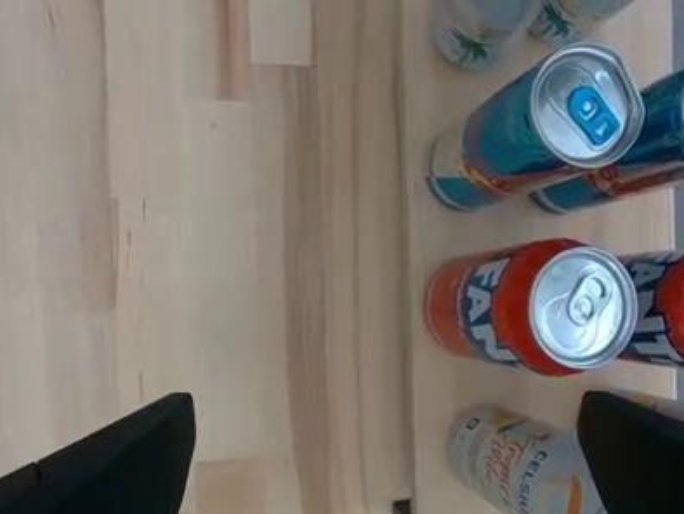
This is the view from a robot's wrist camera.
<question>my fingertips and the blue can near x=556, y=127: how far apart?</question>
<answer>17.6 centimetres in a straight line.</answer>
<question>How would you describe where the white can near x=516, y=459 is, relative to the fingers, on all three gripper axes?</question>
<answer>To get to the white can near x=516, y=459: 8.0 centimetres right, 11.5 centimetres down and 14.9 centimetres forward.</answer>
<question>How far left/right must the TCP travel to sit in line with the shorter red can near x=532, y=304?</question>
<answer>Approximately 7.3 centimetres right.</answer>
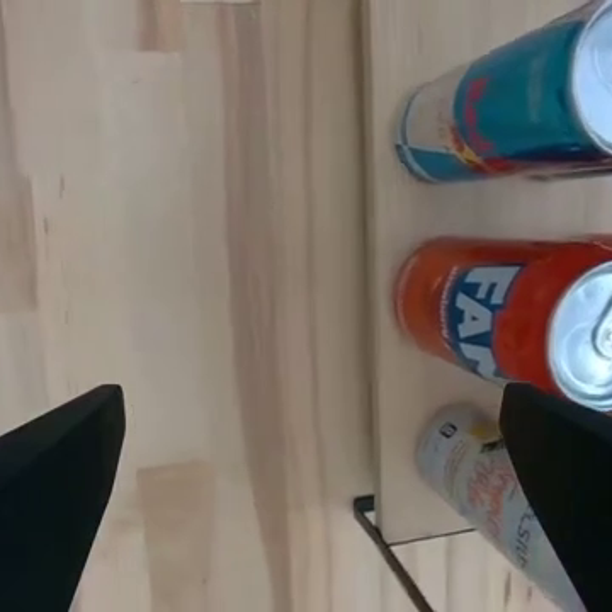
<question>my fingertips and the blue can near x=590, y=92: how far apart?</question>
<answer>13.5 centimetres in a straight line.</answer>
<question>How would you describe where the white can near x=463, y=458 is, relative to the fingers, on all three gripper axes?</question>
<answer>To get to the white can near x=463, y=458: 9.0 centimetres right, 11.4 centimetres down and 14.1 centimetres forward.</answer>
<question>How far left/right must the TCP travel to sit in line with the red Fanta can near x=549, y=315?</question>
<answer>Approximately 8.7 centimetres right.</answer>
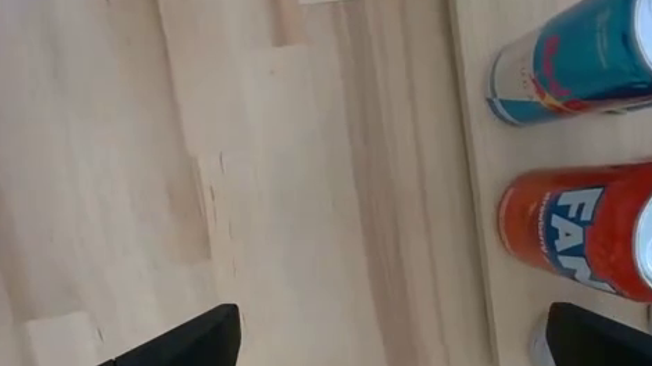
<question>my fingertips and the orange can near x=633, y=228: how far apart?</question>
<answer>13.1 centimetres in a straight line.</answer>
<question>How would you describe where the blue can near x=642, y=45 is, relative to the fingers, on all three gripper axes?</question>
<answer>To get to the blue can near x=642, y=45: 9.3 centimetres right, 6.6 centimetres up and 8.1 centimetres forward.</answer>
